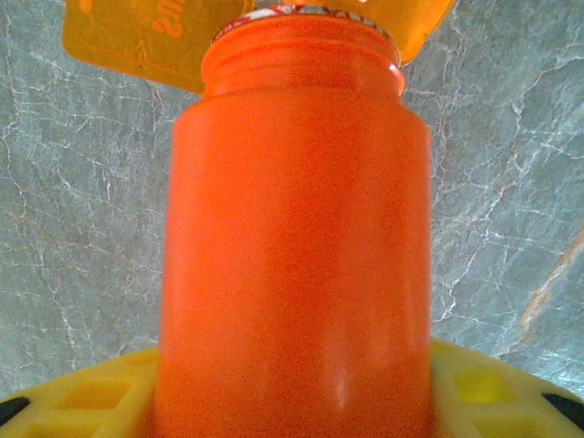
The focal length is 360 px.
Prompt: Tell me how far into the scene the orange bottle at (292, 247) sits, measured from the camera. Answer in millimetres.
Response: The orange bottle at (292, 247) sits about 55 millimetres away.

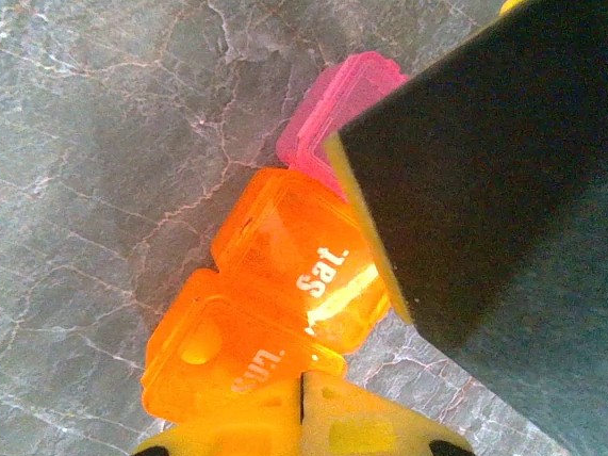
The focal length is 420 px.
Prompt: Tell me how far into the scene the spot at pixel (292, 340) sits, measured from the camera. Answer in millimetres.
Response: The spot at pixel (292, 340) sits about 87 millimetres away.

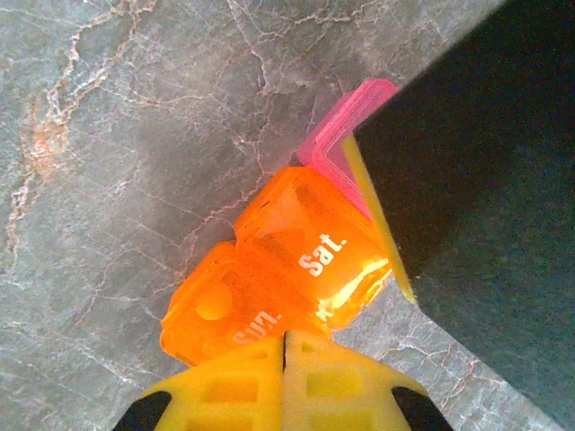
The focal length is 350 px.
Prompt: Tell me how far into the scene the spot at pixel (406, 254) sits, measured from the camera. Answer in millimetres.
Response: The spot at pixel (406, 254) sits about 59 millimetres away.

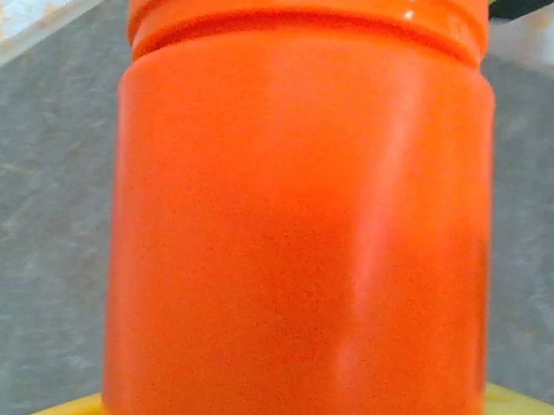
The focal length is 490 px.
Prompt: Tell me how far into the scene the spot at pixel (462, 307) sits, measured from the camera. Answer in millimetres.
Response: The spot at pixel (462, 307) sits about 57 millimetres away.

